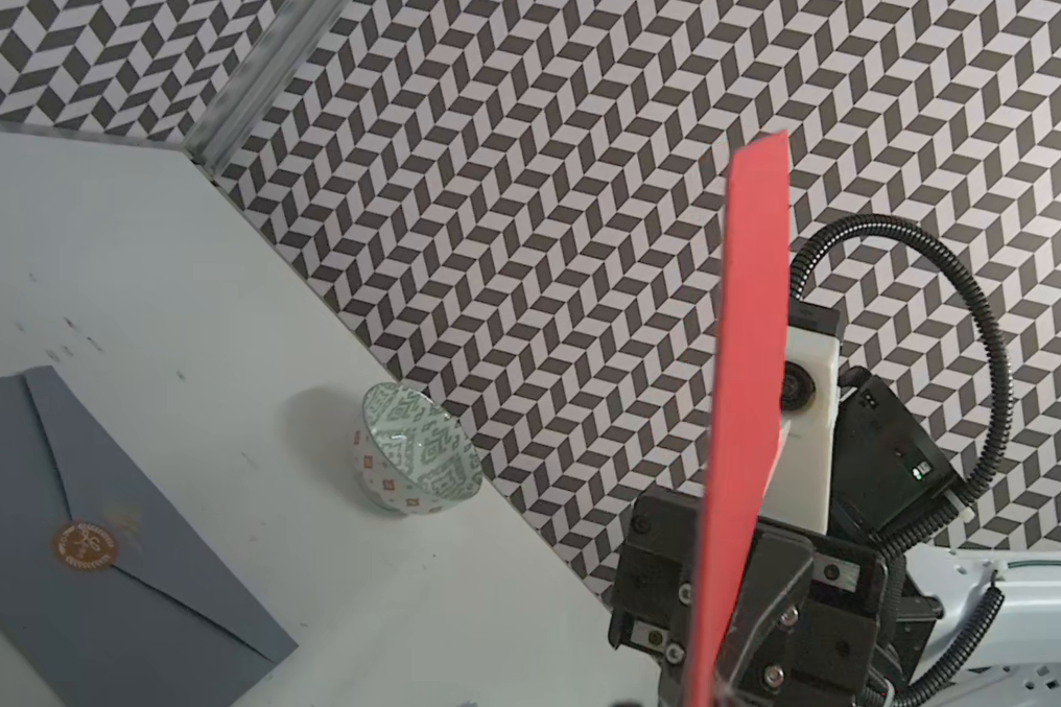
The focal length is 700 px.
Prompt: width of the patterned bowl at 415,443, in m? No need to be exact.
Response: about 0.11 meters

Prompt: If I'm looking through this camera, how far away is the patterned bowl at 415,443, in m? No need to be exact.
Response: about 0.60 meters

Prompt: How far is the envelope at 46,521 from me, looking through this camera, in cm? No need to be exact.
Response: about 37 centimeters

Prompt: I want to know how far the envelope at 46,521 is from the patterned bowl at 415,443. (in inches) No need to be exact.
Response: about 10 inches

